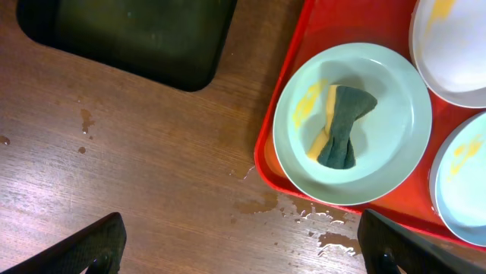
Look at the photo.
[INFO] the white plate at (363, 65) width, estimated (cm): 19
